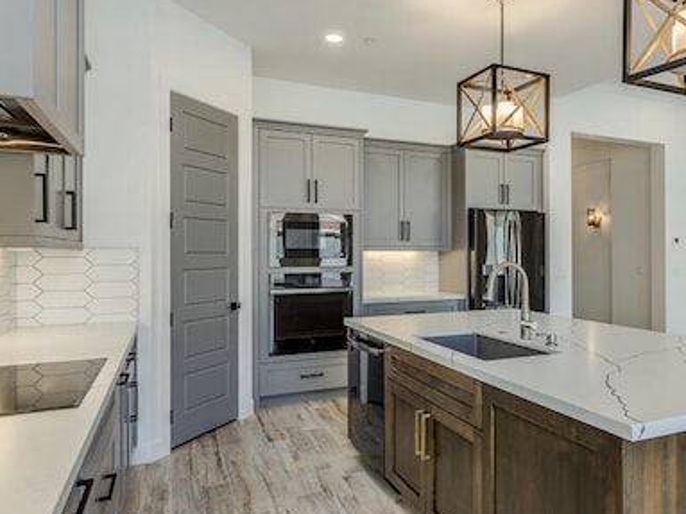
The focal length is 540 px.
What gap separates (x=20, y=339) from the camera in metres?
2.88

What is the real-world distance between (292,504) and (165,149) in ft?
7.45

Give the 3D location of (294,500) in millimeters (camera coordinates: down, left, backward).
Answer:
(1279, 237, -2884)

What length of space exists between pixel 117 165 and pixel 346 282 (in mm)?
2005

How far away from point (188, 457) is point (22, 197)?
2040mm

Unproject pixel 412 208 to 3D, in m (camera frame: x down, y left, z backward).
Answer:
(-0.48, -0.71, -5.27)

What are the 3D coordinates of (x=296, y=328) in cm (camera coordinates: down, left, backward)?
(60, 36, -462)

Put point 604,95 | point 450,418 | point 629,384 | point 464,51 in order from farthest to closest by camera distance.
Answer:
point 604,95
point 464,51
point 450,418
point 629,384

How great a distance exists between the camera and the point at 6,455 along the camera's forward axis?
1.24 m

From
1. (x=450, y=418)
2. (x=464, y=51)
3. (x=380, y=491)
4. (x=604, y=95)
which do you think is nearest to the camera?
(x=450, y=418)

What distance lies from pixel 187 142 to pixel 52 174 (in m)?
1.44

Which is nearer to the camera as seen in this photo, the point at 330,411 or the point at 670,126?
the point at 330,411

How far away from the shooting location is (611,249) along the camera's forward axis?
6.78 metres

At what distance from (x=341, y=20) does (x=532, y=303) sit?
3153 mm

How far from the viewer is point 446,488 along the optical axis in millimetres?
2201

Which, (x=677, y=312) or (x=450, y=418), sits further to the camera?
(x=677, y=312)

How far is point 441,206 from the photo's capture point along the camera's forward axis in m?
5.36

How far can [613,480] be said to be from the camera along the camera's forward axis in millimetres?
1286

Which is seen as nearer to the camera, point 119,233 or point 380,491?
point 380,491

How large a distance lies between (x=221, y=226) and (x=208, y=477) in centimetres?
170

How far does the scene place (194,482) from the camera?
3180mm

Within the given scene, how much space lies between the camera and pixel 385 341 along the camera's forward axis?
8.98 feet

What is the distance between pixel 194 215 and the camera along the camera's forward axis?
3837 mm
